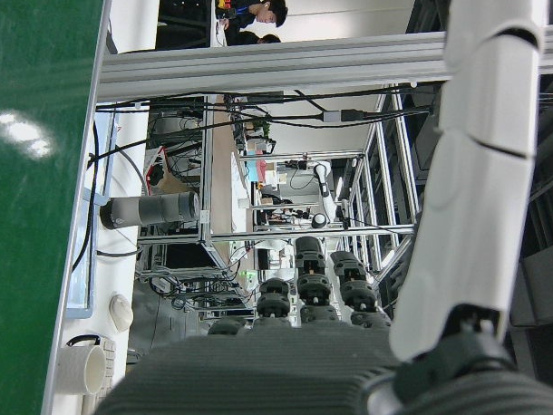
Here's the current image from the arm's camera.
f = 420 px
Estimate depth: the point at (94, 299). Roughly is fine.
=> I'd say 37in.
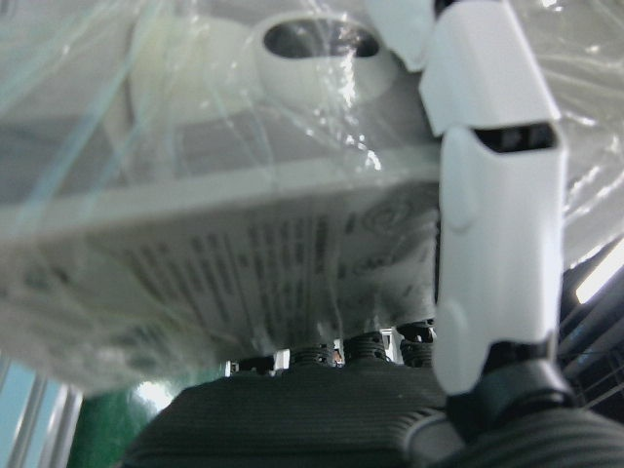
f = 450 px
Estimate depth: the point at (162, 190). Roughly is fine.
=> I'd say 5in.
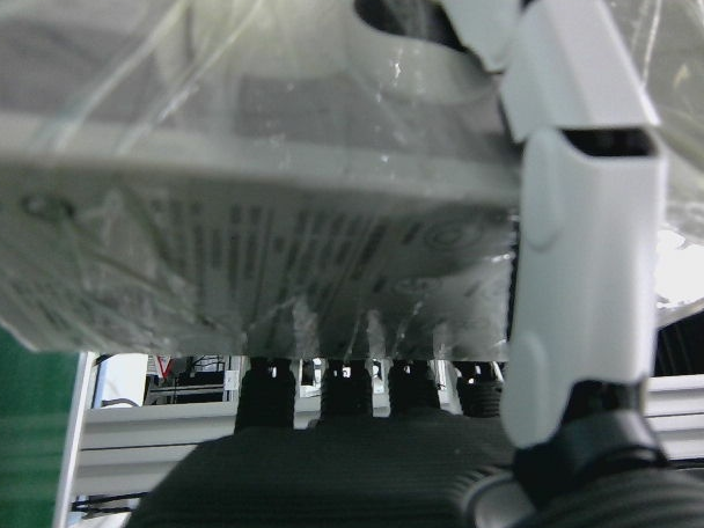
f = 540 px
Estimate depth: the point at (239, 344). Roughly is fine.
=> I'd say 6in.
